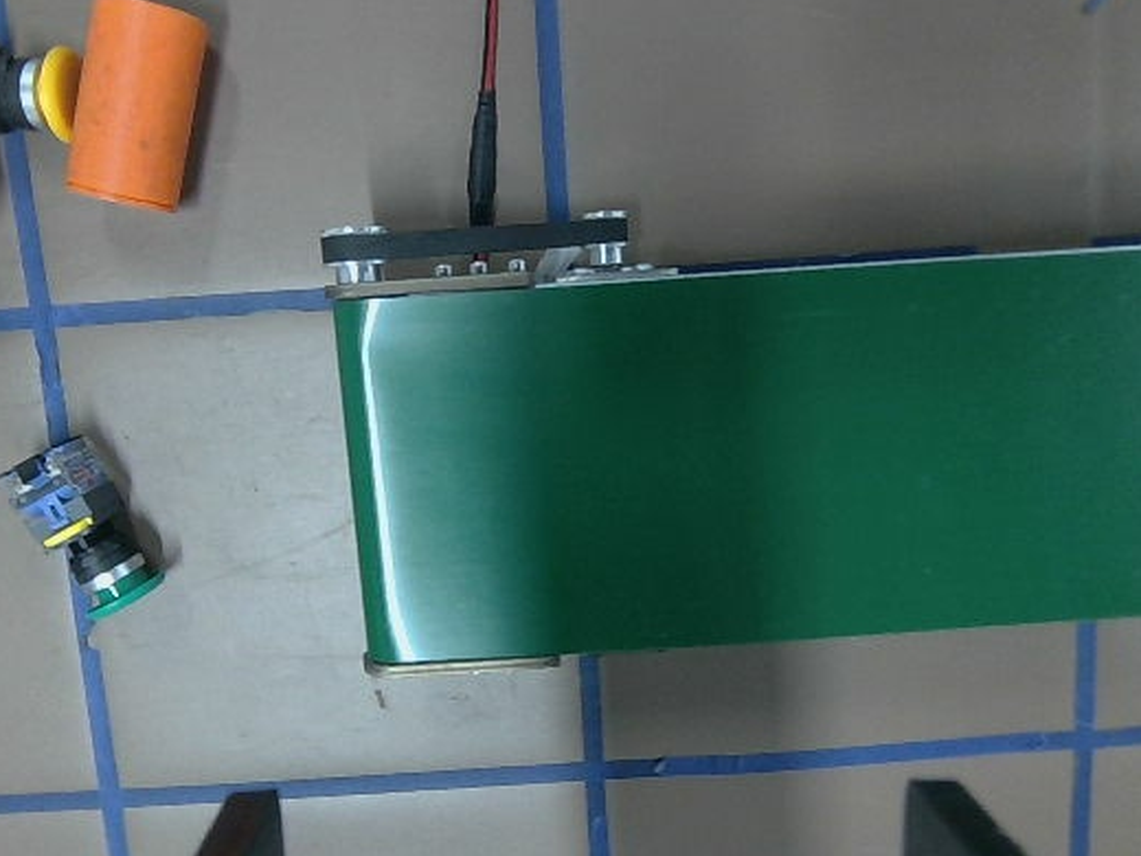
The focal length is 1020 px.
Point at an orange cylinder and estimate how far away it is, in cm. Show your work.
Location: (141, 71)
Endpoints: (118, 202), (153, 3)
Size in pixels = sqrt((153 - 118)^2 + (202 - 3)^2) = 202 px
True size ≈ 8.0 cm
Depth = focal length * true size / size in pixels = 1020 * 8.0 / 202 = 40.4 cm
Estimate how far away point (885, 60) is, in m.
0.44
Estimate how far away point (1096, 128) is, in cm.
44.8
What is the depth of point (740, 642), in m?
0.41
